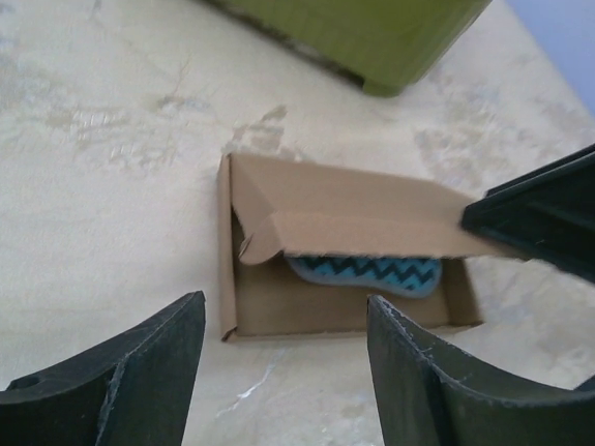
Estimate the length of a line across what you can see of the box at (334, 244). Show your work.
Physical span ~ 16.8 cm
Endpoints: (220, 247), (488, 241)
Span in the image = sqrt((488 - 220)**2 + (247 - 241)**2) = 268 px
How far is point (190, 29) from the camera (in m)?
0.389
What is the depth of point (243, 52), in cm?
40.1
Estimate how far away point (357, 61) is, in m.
0.401
